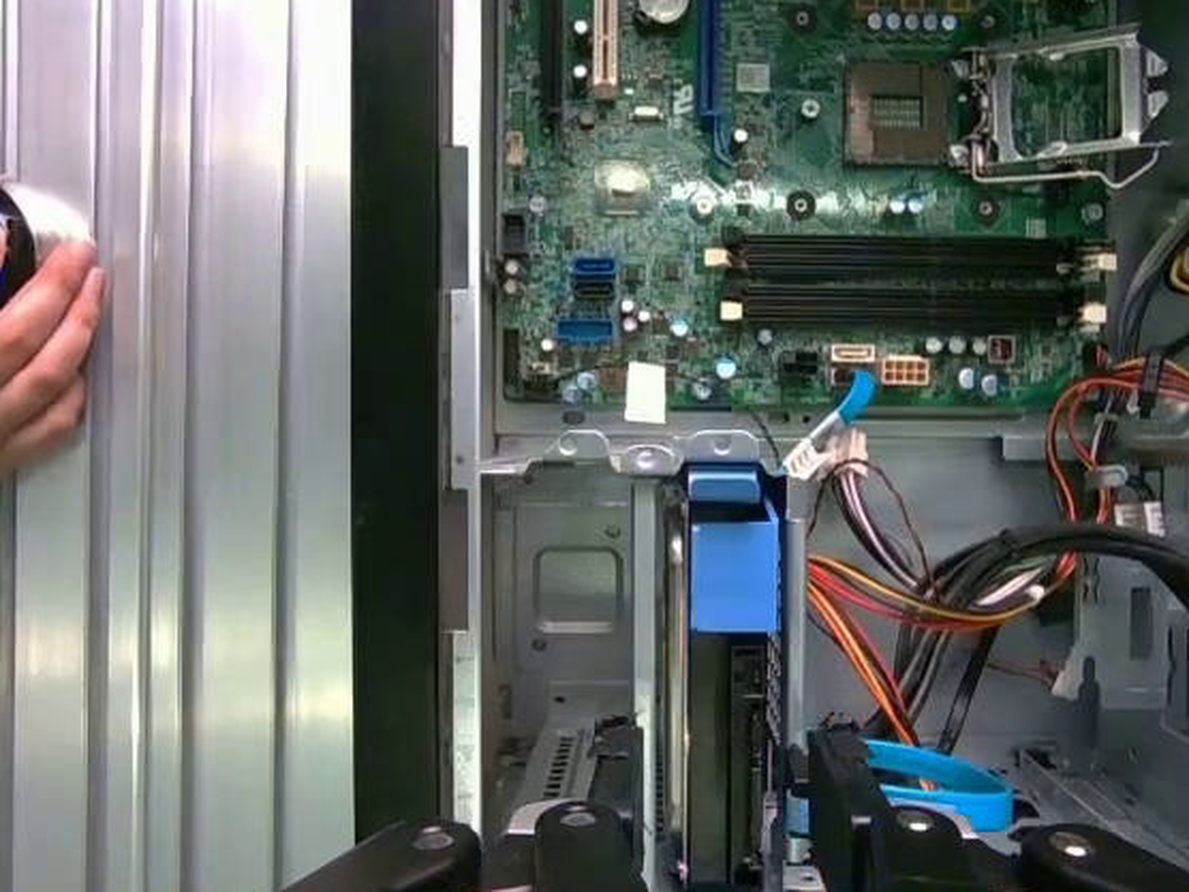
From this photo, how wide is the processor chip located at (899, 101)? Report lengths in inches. 1.6 inches
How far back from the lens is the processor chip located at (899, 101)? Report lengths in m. Around 0.334 meters.
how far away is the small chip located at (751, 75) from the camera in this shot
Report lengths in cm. I'd estimate 33.3 centimeters.
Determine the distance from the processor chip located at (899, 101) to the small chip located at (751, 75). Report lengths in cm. roughly 5.9 centimeters
